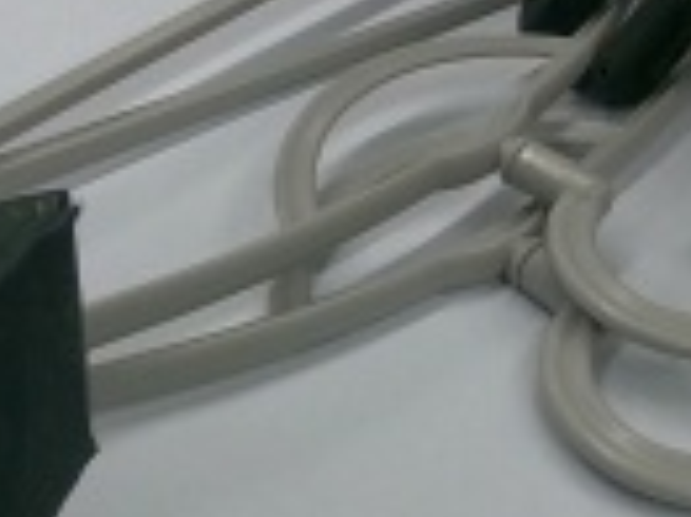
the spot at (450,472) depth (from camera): 9.3 inches.
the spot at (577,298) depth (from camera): 10.0 inches.
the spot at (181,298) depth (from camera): 9.9 inches.
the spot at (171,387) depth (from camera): 9.9 inches.
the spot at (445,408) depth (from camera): 9.8 inches.
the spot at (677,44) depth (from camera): 12.4 inches.
